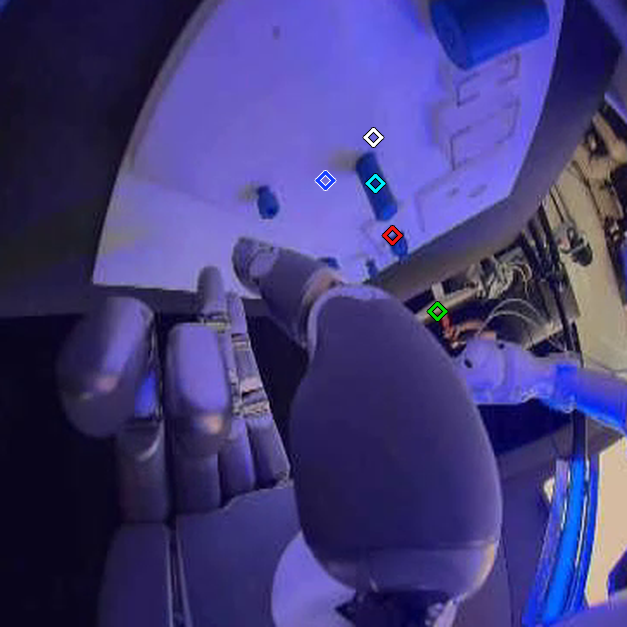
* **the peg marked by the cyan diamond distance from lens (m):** 0.15
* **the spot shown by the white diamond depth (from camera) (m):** 0.15
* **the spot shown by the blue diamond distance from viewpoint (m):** 0.17
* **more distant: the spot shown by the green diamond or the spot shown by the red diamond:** spot shown by the green diamond
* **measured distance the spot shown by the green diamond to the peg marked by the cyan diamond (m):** 1.65
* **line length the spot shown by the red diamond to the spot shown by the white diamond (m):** 0.15
